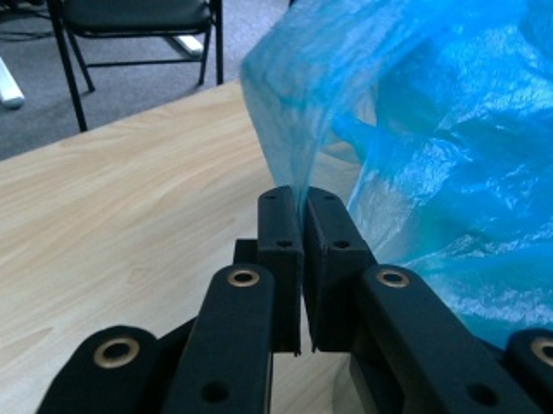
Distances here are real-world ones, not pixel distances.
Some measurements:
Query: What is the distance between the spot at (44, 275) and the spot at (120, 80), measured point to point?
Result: About 54.2 inches, straight-line.
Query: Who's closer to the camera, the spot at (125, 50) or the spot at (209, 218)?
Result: The spot at (209, 218) is in front.
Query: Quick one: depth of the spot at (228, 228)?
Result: Approximately 14.0 inches.
